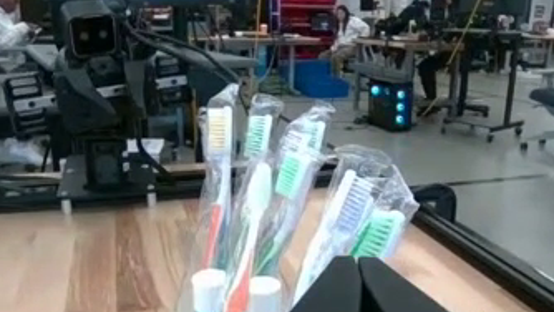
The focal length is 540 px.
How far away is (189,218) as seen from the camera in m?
0.688

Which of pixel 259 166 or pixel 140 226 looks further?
pixel 140 226

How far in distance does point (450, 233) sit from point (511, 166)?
3914mm

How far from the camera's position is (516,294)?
0.498 meters

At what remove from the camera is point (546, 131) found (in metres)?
4.878

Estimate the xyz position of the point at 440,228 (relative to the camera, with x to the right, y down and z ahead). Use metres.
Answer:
(0.197, 0.087, 0.631)

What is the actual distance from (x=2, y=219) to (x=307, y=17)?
534.2 centimetres

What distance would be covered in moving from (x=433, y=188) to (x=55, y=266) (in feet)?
1.522

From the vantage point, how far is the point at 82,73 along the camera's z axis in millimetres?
530

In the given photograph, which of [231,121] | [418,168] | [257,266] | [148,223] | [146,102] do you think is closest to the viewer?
[257,266]

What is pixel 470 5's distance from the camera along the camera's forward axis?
4764 millimetres

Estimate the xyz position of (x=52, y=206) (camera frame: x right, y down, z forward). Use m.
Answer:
(-0.292, 0.067, 0.711)

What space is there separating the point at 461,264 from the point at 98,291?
1.221 feet

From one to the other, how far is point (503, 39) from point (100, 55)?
4.775m

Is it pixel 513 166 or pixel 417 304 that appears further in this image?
pixel 513 166

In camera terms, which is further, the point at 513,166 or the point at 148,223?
the point at 513,166

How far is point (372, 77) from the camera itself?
5294 mm

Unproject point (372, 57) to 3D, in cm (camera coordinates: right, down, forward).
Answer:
(101.6, -103.5, 568.6)

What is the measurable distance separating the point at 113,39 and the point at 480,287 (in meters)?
0.446

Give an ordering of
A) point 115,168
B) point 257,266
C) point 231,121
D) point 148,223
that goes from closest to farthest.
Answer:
point 257,266 < point 231,121 < point 148,223 < point 115,168

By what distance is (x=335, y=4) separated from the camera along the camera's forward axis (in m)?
5.730

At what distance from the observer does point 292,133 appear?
1.066ft

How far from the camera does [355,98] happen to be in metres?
5.704
